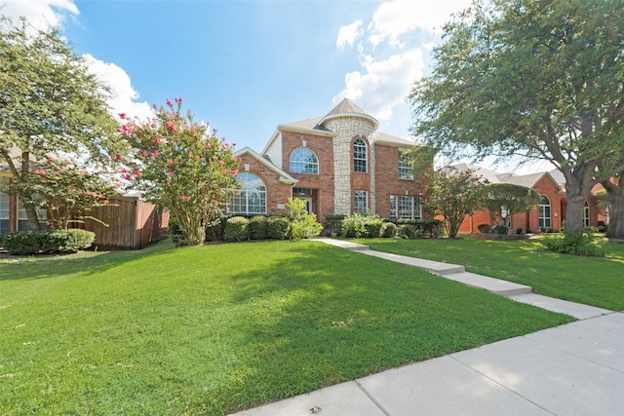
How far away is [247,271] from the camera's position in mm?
5184

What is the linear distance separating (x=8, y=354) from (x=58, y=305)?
155 cm

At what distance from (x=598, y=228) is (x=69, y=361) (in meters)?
33.1

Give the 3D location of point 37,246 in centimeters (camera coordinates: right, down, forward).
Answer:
(-998, 142, 925)

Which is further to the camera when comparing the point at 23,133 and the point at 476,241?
the point at 476,241

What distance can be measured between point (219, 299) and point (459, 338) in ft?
10.4

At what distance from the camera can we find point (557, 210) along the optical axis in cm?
2173

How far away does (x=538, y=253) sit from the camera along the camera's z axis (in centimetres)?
930

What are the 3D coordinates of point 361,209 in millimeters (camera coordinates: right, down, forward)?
(3118, 123, 16109)

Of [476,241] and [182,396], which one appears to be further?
[476,241]

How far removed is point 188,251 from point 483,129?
38.4 ft

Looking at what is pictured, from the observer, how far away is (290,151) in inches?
578

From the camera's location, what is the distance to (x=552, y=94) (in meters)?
9.12

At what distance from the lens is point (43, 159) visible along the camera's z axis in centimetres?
1005

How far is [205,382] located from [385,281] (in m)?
3.53

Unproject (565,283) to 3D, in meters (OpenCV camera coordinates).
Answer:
(5.36, 1.59, 5.39)

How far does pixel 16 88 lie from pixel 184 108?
5825 millimetres

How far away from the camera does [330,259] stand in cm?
639

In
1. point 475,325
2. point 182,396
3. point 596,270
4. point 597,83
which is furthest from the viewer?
point 597,83

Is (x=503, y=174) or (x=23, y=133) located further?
(x=503, y=174)

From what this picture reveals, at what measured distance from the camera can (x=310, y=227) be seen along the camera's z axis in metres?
11.2

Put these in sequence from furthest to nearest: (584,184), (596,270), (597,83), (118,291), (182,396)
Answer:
1. (584,184)
2. (597,83)
3. (596,270)
4. (118,291)
5. (182,396)

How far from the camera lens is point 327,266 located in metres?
5.63
